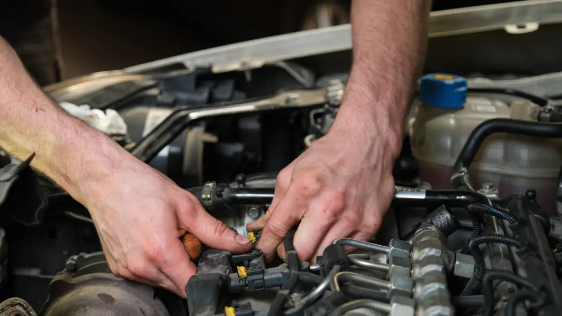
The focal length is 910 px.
Between the rubber hose at 509,127 and the corroded metal part at 432,285, which is at greater depth?
rubber hose
Do you think the point at 399,295 or the blue reservoir cap is closer to the camera?
point at 399,295
What distance is the white cloth from the camera at? In mm, please. Digits only.
1091
Please tell me the depth of the point at 376,103 as seen from the camera. In mm, please. Digits only.
994
Does the point at 528,19 lie beyond 3000 mm of the camera? Yes or no?
No
Tell me how far it is between the white cloth at 98,118 and the blue reservoir cap at 443,90. In mm, please. Digits only.
407
